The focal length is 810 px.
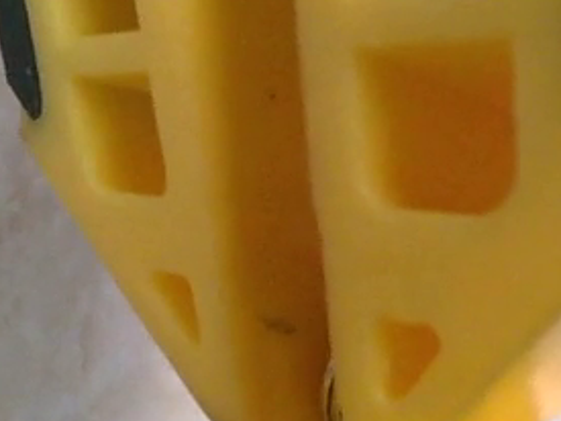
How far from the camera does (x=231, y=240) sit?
0.063 m

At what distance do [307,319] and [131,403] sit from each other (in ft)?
0.766

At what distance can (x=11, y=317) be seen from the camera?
31.2 centimetres

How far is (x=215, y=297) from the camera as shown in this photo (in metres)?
0.064

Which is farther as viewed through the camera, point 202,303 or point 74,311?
point 74,311

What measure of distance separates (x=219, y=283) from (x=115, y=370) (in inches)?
9.61

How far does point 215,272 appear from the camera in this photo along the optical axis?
0.209 ft

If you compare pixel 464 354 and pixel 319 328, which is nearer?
pixel 464 354

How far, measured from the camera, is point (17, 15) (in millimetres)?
73

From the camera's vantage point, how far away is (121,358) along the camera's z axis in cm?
29.8

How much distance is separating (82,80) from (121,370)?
0.240 meters

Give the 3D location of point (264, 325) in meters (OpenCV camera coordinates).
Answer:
(-0.001, 0.009, 0.067)

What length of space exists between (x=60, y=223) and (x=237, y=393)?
273 mm

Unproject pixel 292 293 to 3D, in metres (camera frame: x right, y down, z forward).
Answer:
(0.001, 0.007, 0.068)

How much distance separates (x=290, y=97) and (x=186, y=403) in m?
0.236

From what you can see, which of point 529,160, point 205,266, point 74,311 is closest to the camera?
point 529,160

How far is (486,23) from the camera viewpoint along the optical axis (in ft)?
0.136

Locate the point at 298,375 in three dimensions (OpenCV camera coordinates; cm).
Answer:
(0.2, 1.4, 7.0)

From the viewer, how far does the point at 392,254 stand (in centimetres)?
5.1

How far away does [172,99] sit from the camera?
0.061 metres

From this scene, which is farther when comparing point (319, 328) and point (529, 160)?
point (319, 328)

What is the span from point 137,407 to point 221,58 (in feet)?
0.806

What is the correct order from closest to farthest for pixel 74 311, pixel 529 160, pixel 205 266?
pixel 529 160, pixel 205 266, pixel 74 311
